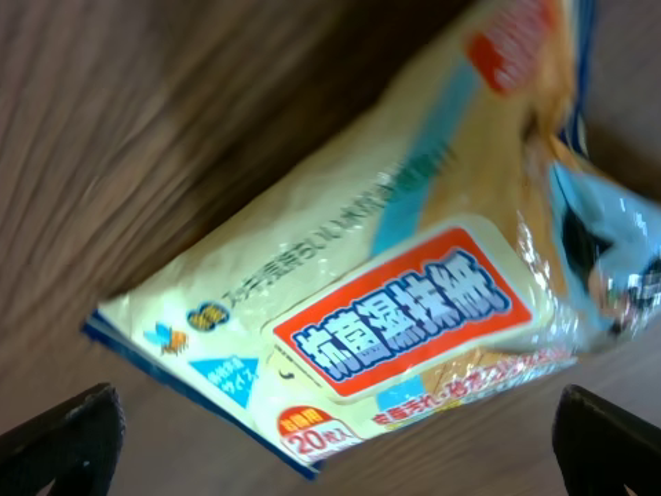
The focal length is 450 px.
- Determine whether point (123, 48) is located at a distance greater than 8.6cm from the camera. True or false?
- True.
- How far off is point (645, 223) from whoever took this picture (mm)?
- 124mm.
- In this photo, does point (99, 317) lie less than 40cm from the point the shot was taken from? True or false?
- True.
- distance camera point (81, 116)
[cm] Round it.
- 16cm.
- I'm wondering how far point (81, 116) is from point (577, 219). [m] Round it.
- 0.16m.
